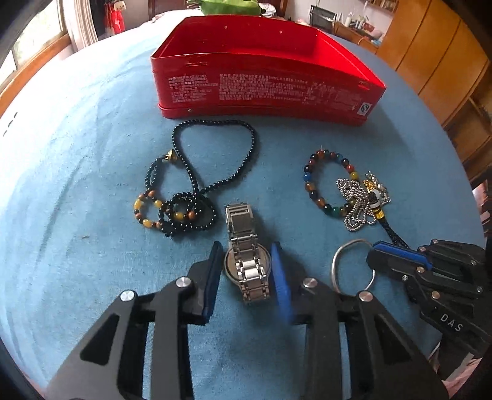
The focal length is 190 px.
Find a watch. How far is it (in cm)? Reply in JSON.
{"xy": [246, 258], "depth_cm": 10.8}
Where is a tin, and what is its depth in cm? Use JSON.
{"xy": [267, 89], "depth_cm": 15.0}
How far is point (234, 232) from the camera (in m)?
0.120
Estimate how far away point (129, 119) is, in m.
0.159
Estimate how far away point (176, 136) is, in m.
0.156
